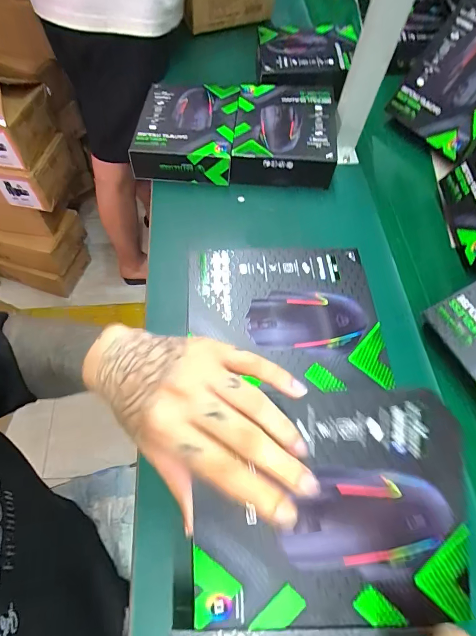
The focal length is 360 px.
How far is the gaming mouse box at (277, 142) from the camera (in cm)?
59.0
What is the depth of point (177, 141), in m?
0.568
